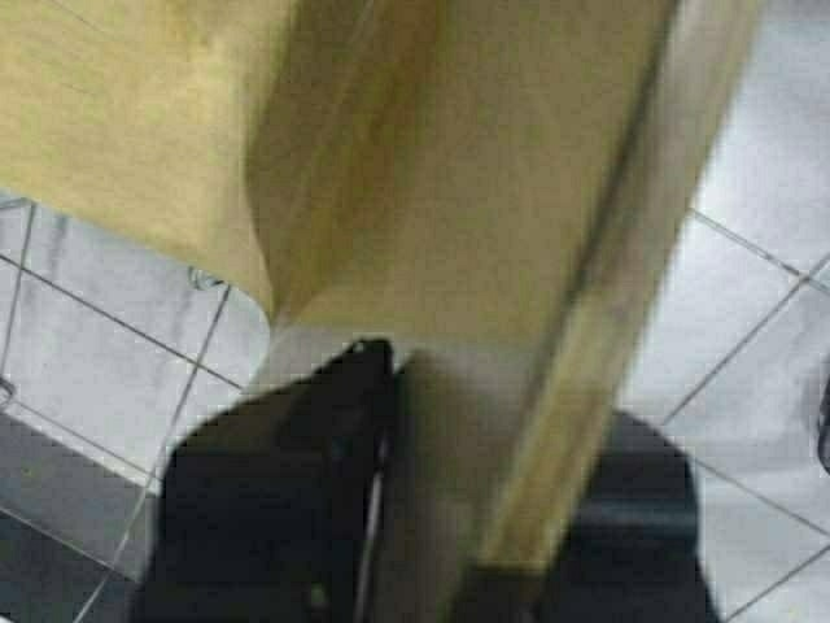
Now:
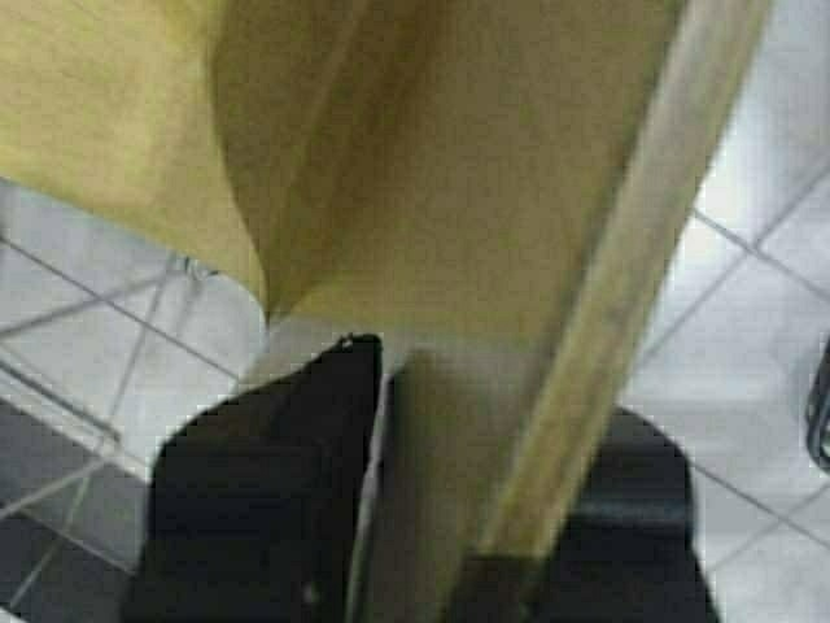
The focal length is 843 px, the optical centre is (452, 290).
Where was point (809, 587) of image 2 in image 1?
[717, 506]
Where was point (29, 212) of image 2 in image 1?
out of view
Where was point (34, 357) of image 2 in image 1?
out of view
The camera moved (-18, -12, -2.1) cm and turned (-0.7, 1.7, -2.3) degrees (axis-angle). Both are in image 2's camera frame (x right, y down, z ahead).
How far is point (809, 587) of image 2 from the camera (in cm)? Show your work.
Match in image 1: (717, 506)
Lens distortion: small
Without the rotation = (717, 506) rotated by (0.7, -1.7, 2.3) degrees = (680, 503)
Disparity in x = 680 - 809 = -129 px
Pixels from centre = 680 - 452 = 228 px
Depth = (focal length * move right - pixels from centre * move ahead) / disparity = (843 * (-18) - 228 * (-2.1)) / (-129) = (-15174 - (-478.8)) / (-129) = -14695.2 / (-129) = 113.9 cm
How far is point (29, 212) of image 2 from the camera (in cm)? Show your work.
Match in image 1: out of view, so can't triangulate
Depth by eye ~ 102.4 cm
